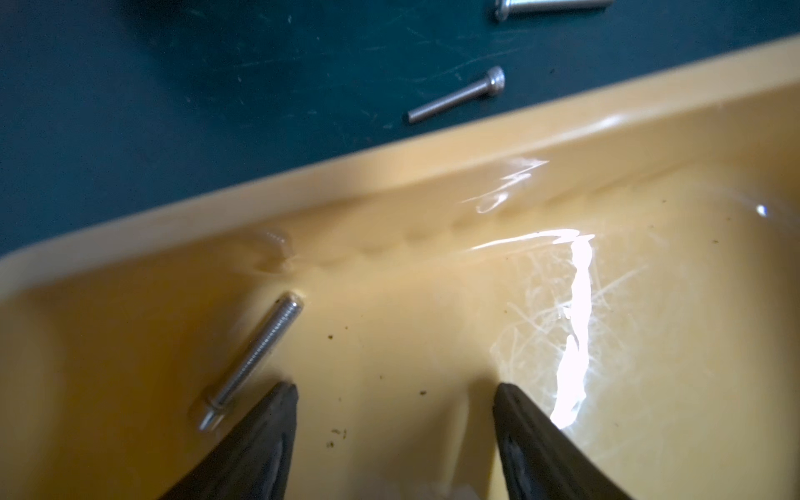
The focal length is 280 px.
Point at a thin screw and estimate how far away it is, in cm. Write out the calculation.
Pixel: (287, 308)
Edge pixels: (198, 426), (295, 294)
Span in the image = sqrt((295 - 198)**2 + (426 - 294)**2) = 164 px
Real span ~ 5.2 cm
Depth = focal length * real span / span in the image = 280 * 5.2 / 164 = 8.9 cm
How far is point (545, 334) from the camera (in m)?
0.097
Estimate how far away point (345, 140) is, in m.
0.104
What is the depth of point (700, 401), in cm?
9.6
